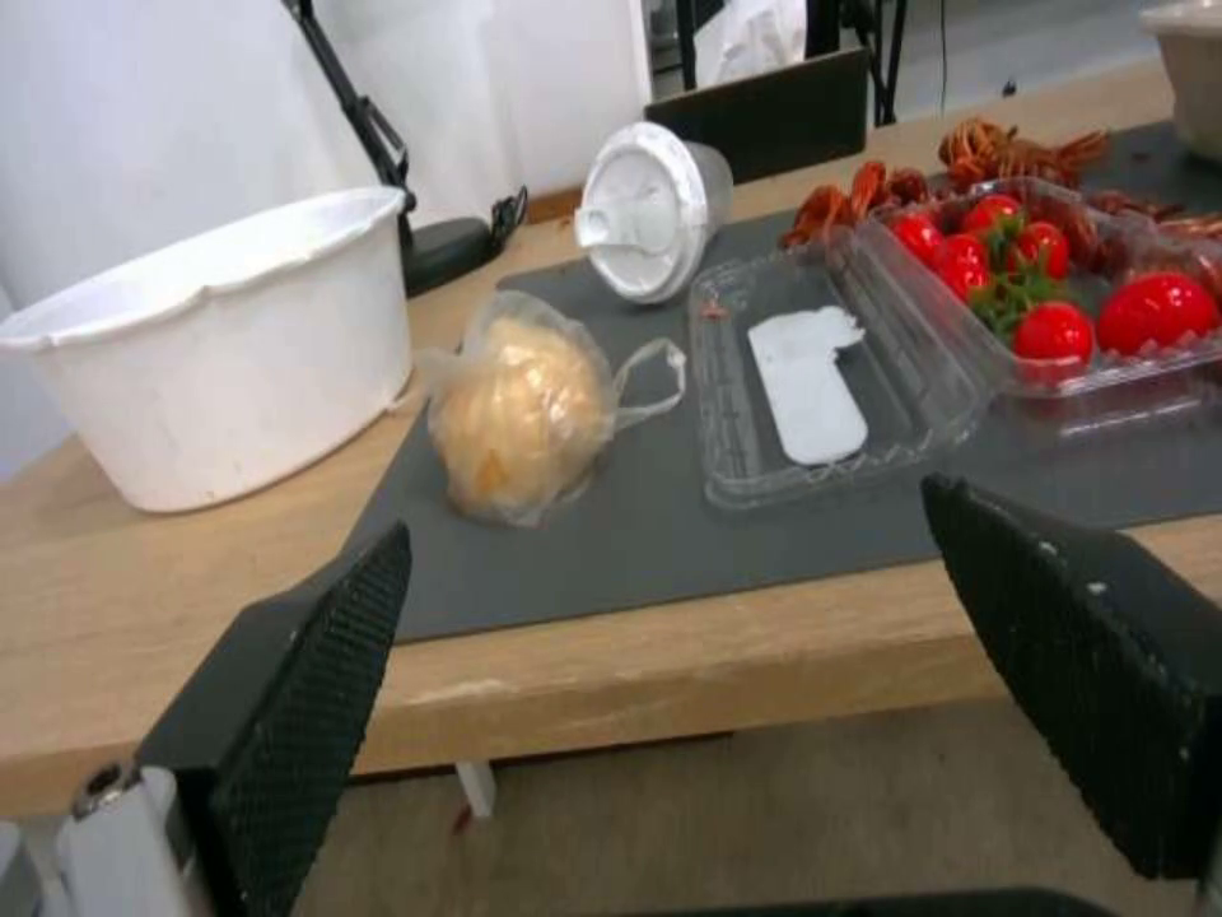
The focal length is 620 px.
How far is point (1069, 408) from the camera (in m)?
0.227
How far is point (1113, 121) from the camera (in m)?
0.530
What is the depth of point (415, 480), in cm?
33.0
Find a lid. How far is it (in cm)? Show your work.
Position in the image: (642, 218)
Edges: (582, 192), (706, 232)
Span in the image = sqrt((706 - 582)**2 + (232 - 192)**2) = 130 px
Physical span ~ 8.8 cm
Depth = focal length * physical span / span in the image = 620 * 8.8 / 130 = 42.0 cm
